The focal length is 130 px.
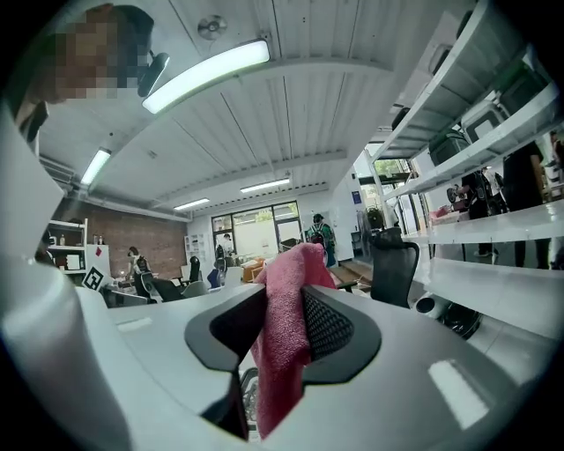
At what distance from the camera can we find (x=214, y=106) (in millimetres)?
1199

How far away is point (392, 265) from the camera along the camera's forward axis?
0.846m

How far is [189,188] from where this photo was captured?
2.814 m

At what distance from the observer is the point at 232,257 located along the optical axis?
3.646 meters

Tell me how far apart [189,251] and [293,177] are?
4499mm

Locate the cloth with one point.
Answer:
(286,344)

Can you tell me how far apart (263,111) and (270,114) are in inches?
4.52

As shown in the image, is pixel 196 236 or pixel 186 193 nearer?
pixel 186 193

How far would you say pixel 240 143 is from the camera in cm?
195.1

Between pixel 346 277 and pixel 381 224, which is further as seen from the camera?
pixel 381 224

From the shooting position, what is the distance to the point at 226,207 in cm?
458.8

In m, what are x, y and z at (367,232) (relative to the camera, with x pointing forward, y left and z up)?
(3.750, -2.671, -0.440)

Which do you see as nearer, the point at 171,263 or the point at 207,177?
the point at 207,177

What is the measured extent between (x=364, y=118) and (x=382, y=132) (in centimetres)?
457.3

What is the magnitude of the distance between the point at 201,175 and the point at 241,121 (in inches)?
65.12

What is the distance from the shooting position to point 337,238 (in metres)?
3.743

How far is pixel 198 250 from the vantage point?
4.252 meters

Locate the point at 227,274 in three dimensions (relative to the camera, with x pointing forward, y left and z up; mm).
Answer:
(1967, 909, -904)
